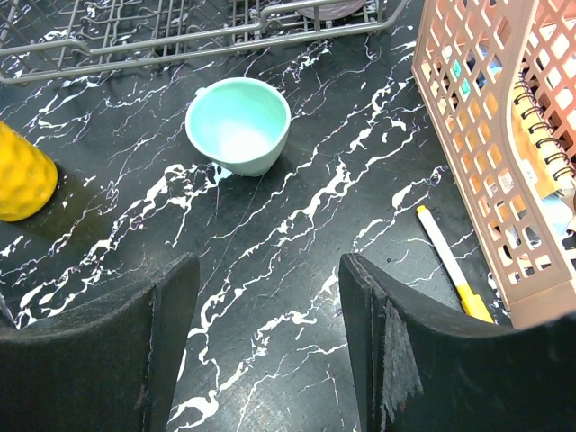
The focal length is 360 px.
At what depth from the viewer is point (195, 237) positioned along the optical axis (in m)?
0.33

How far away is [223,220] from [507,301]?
24.6 centimetres

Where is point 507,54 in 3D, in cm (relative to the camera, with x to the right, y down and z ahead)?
(13.0, -9.8, 20.8)

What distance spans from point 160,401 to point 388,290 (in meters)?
0.07

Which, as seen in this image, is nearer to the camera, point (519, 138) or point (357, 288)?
point (357, 288)

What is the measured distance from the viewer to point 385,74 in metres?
0.37

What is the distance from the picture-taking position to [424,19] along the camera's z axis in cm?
31.1

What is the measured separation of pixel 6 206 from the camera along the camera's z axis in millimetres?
342

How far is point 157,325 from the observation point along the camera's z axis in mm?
98

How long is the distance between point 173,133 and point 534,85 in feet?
1.17

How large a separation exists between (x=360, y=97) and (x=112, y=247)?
290 millimetres

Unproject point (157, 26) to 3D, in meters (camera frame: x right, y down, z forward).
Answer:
(-0.166, -0.244, 0.445)

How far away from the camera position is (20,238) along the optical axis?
0.36 metres

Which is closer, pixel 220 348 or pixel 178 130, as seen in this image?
pixel 220 348

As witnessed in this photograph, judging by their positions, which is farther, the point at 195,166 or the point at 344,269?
the point at 195,166

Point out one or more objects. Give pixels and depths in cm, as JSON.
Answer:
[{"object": "small teal ceramic cup", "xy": [238, 124], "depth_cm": 34.8}]

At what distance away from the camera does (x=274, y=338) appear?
0.29 m

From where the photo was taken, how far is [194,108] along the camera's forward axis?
317 mm
